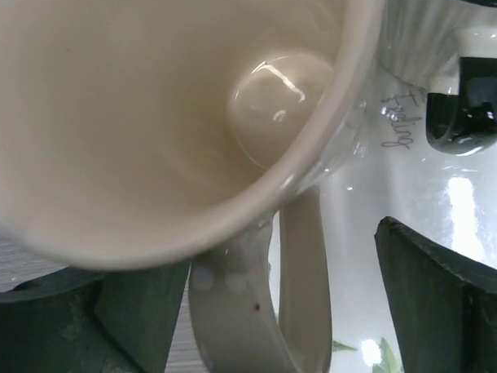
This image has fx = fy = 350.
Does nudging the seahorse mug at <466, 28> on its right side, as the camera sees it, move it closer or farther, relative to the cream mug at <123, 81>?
Closer.
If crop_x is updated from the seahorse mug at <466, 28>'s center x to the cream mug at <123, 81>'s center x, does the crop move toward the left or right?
Left.
